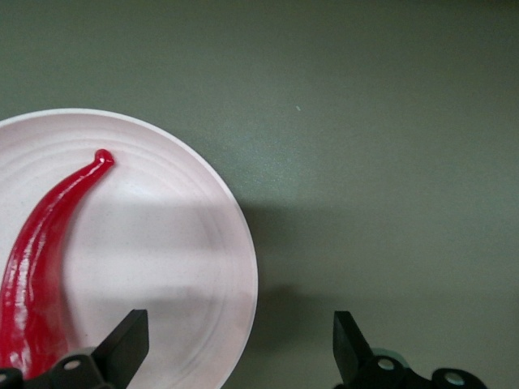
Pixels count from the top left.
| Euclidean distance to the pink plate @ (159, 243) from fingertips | 7.1 centimetres |
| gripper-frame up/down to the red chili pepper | 1.4 centimetres down |
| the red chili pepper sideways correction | 11.2 centimetres to the left |
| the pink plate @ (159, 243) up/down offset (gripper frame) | 3.1 centimetres up |
